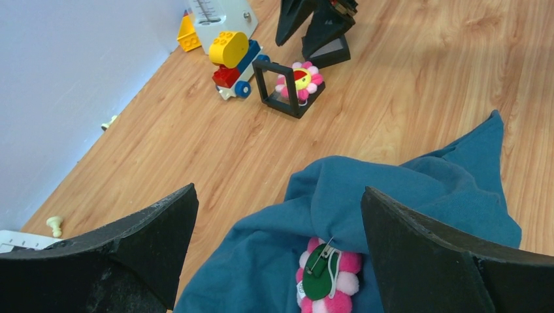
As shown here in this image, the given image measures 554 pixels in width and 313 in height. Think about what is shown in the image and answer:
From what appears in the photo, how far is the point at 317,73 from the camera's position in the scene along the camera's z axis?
0.421 metres

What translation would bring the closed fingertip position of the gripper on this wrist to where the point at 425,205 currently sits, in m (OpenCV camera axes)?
(0.086, 0.010, 0.016)

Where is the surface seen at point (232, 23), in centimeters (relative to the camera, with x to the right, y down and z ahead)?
(-9.3, -25.5, 52.6)

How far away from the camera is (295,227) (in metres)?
0.227

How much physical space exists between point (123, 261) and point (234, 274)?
20.7cm

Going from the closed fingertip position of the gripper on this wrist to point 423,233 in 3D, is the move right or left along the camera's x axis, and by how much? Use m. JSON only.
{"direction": "right", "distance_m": 0.045}

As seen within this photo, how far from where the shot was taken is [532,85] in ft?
1.045

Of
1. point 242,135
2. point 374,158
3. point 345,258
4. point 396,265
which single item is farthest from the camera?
point 242,135

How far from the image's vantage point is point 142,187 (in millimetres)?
446

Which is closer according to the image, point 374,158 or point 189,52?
point 374,158

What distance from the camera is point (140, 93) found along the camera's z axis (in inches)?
23.74

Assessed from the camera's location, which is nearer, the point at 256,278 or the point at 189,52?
the point at 256,278

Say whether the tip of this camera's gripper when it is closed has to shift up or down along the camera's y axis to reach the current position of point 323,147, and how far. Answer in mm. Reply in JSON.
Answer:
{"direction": "up", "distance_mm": 33}

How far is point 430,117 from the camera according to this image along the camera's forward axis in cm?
34.1

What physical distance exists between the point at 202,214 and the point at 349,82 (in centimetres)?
28.2

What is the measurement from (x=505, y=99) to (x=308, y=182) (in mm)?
256

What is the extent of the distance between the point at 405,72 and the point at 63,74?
1.910ft

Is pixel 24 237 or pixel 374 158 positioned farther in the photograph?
pixel 24 237

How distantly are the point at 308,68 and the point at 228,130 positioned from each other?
0.156 metres

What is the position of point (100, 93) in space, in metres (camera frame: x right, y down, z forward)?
(-0.368, -0.133, 0.568)

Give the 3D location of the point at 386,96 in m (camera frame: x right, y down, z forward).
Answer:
(0.140, -0.084, 0.379)

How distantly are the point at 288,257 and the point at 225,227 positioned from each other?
0.400ft

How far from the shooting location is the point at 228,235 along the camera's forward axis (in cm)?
30.5

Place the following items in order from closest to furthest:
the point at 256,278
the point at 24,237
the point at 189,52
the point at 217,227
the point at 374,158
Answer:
the point at 256,278 → the point at 374,158 → the point at 217,227 → the point at 24,237 → the point at 189,52

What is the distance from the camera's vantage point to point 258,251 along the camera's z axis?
0.267 m

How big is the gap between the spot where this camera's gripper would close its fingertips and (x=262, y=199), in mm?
215

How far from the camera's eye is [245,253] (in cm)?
26.5
